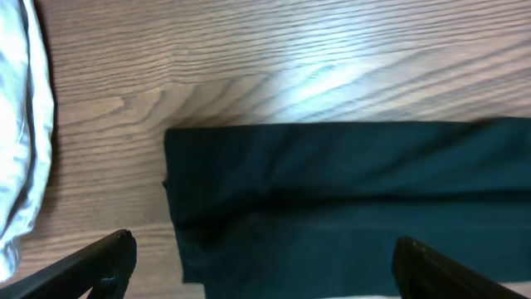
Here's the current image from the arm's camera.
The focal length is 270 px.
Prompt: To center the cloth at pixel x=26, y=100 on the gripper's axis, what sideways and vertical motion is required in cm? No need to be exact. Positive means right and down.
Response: -20, -1

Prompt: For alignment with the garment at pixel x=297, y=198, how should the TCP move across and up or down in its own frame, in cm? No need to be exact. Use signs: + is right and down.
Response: +3, +7

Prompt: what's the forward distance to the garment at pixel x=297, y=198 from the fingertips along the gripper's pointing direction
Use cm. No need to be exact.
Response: 12

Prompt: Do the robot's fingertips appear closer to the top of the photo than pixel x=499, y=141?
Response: no

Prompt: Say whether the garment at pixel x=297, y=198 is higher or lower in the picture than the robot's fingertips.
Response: higher

